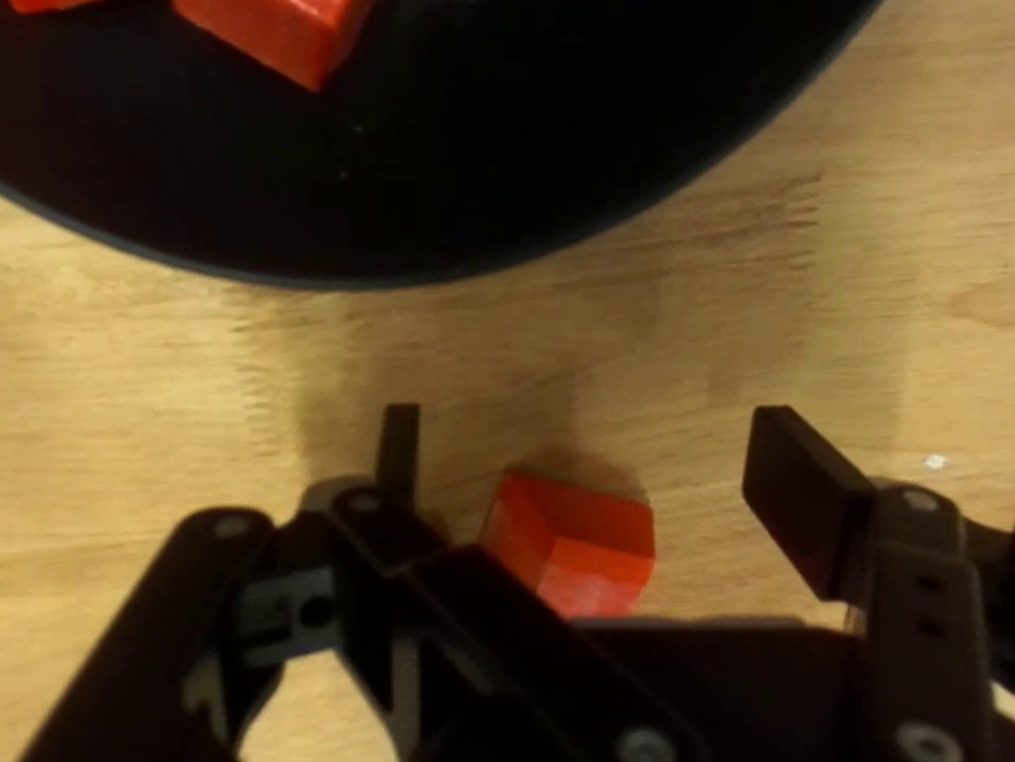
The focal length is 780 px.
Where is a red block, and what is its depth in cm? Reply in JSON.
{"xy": [579, 558], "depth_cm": 17.2}
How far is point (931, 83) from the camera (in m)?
0.17
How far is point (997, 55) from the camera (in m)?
0.17
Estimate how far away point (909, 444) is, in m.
0.20
